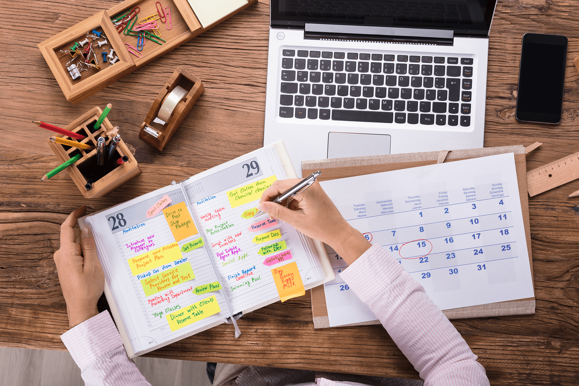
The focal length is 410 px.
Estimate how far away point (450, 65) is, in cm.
65.1
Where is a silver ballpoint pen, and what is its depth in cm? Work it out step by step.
Pixel: (295, 190)
Edge pixels: (254, 216), (321, 172)
Span in pixels = √((321 - 254)² + (216 - 172)²) = 80 px
Actual span ≈ 10.5 cm
Distance from the camera = focal length · actual span / span in pixels = 410 · 10.5 / 80 = 53.8 cm
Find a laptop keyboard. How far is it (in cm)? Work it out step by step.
Pixel: (376, 86)
Edge pixels: (282, 83), (471, 92)
Span in pixels = √((471 - 282)² + (92 - 83)²) = 189 px
Actual span ≈ 29.7 cm
Distance from the camera = focal length · actual span / span in pixels = 410 · 29.7 / 189 = 64.4 cm
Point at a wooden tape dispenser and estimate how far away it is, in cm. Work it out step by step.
Pixel: (171, 108)
Edge pixels: (149, 143), (191, 75)
Span in pixels = √((191 - 149)² + (143 - 75)²) = 80 px
Actual span ≈ 12.0 cm
Distance from the camera = focal length · actual span / span in pixels = 410 · 12.0 / 80 = 61.5 cm
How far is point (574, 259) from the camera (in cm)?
62.6
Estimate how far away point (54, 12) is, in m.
0.647
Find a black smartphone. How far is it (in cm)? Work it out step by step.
Pixel: (540, 79)
Edge pixels: (537, 121), (545, 34)
Span in pixels = √((545 - 537)² + (121 - 34)²) = 87 px
Actual span ≈ 13.7 cm
Distance from the camera = focal length · actual span / span in pixels = 410 · 13.7 / 87 = 64.6 cm
